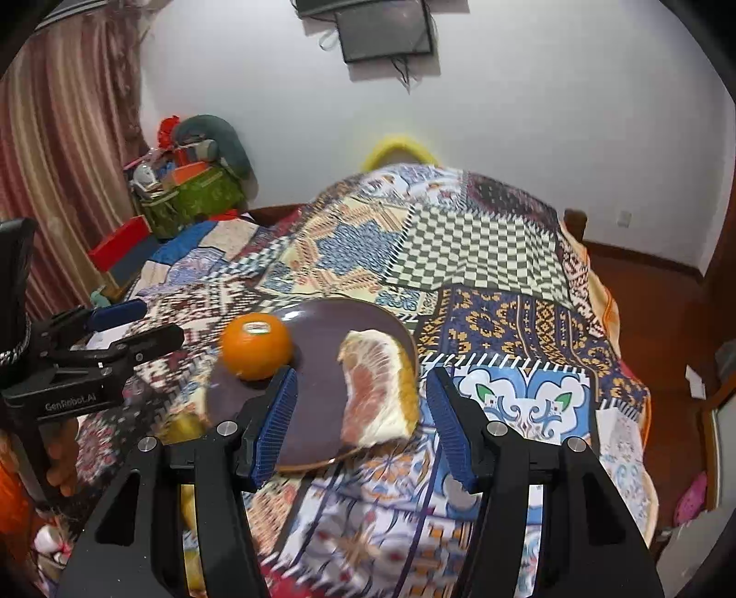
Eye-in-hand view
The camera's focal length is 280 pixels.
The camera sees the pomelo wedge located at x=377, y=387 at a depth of 19.2 centimetres.
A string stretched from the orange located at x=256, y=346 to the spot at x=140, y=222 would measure 109.9 centimetres.
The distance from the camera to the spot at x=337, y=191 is 57.7 centimetres.
